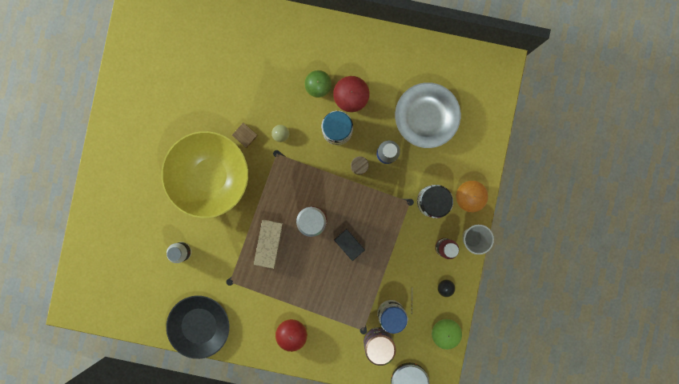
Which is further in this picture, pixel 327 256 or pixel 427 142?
pixel 427 142

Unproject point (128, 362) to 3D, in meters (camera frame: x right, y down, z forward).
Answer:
(-0.644, 0.522, 2.705)

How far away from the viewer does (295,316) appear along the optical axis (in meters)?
2.01

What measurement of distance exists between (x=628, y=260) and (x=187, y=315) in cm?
142.9

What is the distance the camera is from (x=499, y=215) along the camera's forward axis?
273.0 cm

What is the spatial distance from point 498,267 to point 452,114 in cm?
86.6

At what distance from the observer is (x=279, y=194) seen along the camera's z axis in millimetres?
1705

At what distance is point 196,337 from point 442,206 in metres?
0.63

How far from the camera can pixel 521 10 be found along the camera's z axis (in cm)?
273.6

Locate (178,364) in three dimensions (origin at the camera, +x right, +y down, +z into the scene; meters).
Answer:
(-0.494, 0.531, 2.725)

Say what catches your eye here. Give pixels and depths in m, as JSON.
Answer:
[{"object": "plate", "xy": [197, 327], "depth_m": 2.010}, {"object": "can", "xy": [311, 221], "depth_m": 1.570}]

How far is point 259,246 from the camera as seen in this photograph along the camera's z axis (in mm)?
1674

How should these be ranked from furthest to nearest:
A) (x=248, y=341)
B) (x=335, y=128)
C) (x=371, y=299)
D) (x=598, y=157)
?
(x=598, y=157), (x=248, y=341), (x=335, y=128), (x=371, y=299)

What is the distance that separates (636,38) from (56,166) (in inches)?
72.19

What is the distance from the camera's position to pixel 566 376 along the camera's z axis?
2725 mm

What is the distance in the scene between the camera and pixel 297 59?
2.02 m

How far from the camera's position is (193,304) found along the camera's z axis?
2.00 m

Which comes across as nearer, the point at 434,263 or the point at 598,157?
the point at 434,263
